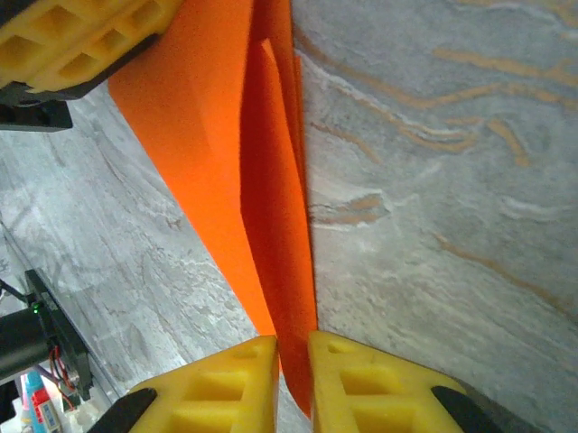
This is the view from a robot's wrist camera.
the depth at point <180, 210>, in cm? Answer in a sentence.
The depth at point <180, 210> is 13.1 cm.
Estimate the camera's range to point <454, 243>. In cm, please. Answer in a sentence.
The picture puts point <454, 243> at a depth of 6.2 cm.
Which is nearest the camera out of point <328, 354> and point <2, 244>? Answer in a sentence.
Between point <328, 354> and point <2, 244>, the one more in the foreground is point <328, 354>.
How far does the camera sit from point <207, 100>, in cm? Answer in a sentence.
The distance from the camera to point <207, 100> is 9.8 cm.
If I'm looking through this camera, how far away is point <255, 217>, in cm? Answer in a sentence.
The distance between the camera and point <255, 217> comes out to 9.4 cm.
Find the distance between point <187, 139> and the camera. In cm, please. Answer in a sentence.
The picture puts point <187, 139> at a depth of 11.1 cm.
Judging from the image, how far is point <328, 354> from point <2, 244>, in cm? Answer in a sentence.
Measured in 3D, the distance from point <328, 354> to point <2, 244> is 73.3 cm.
